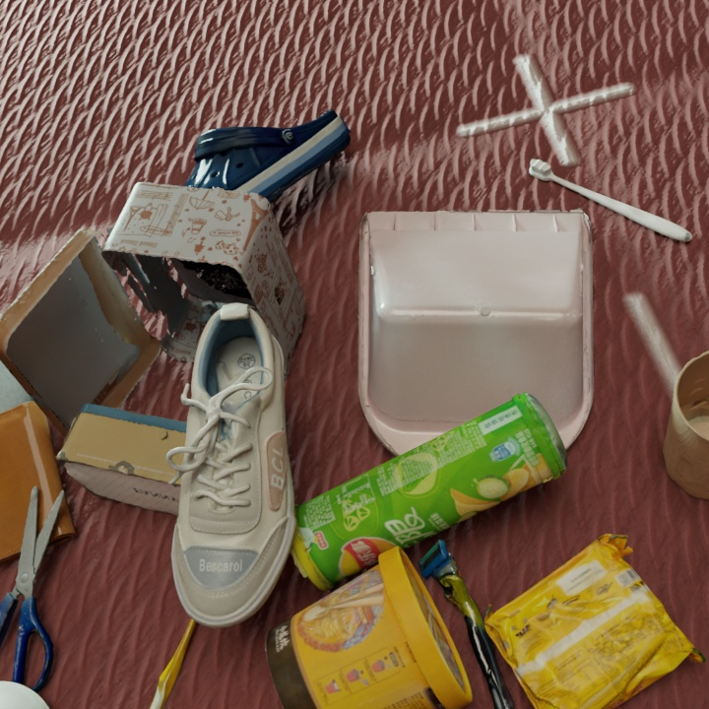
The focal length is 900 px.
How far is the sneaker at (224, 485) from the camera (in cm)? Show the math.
Opposite edges: (224, 303), (237, 624)
Actual span across the line of sight: about 23.6 cm
Apparent span = sqrt((237 - 224)^2 + (624 - 303)^2) = 321 px
Distance from the camera = focal length * actual span / apparent span = 900 * 23.6 / 321 = 66.2 cm
